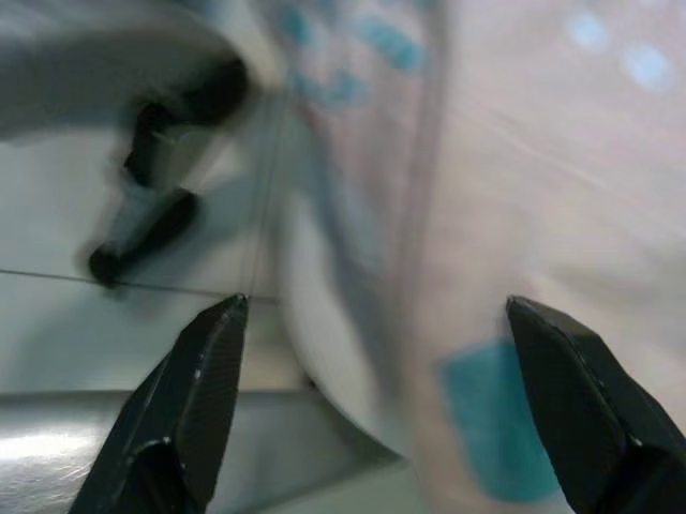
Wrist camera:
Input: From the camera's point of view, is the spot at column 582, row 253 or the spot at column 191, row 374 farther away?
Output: The spot at column 582, row 253.
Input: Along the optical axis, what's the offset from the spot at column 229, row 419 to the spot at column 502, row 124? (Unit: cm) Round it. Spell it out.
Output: Three centimetres.
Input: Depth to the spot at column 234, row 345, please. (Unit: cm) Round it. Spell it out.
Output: Ten centimetres.
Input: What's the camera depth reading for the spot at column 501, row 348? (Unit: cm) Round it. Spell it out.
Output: Twelve centimetres.
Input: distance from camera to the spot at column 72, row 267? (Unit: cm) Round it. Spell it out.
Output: Seventy centimetres.
